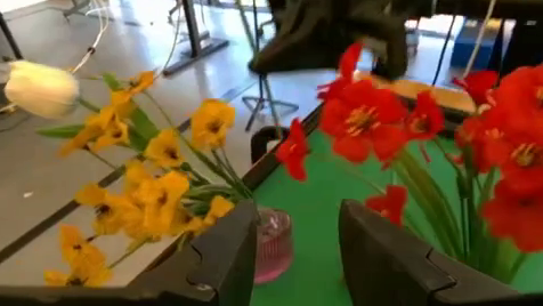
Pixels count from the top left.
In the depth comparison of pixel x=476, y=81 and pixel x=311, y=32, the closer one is pixel x=476, y=81.
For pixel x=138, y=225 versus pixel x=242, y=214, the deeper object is pixel x=138, y=225.
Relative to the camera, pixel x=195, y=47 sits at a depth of 318.4 cm.
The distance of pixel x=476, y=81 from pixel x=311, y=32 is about 16.6 cm.
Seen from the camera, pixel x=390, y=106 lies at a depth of 15.0 cm.
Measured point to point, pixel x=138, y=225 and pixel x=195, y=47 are 317.4 cm apart.
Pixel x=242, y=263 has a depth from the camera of 7.8 cm.
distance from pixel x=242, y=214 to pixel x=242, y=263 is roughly 1.6 cm
